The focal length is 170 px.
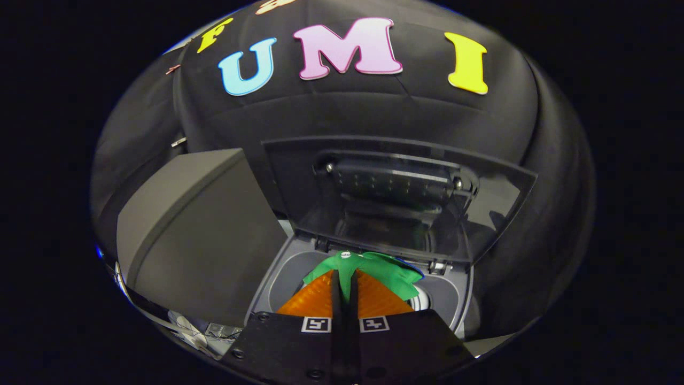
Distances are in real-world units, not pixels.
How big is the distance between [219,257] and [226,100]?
820mm

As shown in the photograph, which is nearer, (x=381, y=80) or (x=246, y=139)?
(x=381, y=80)

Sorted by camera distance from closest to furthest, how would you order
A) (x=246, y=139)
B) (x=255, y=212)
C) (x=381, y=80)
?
(x=255, y=212) → (x=381, y=80) → (x=246, y=139)

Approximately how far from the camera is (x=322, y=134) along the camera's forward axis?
26.07 inches

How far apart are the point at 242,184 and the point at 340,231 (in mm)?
196

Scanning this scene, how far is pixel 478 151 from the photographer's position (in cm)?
56.0

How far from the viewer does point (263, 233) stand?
0.995ft

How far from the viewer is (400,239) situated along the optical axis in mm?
269

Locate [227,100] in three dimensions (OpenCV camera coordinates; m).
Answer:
(-0.575, -0.527, 0.537)

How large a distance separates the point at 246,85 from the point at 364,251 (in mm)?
844

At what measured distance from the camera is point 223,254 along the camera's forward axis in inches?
7.81

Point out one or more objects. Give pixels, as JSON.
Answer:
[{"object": "washing machine", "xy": [460, 299]}, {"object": "see-through lid", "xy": [395, 198]}, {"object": "green cloth", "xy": [374, 270]}, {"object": "grey box", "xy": [198, 236]}]

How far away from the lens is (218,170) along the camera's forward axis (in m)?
0.188

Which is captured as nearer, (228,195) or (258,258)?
(228,195)

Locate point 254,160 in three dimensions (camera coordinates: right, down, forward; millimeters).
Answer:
(-499, -219, 811)

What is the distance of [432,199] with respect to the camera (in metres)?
0.195

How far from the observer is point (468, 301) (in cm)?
19.2

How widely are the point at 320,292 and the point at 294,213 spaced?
23.9 cm
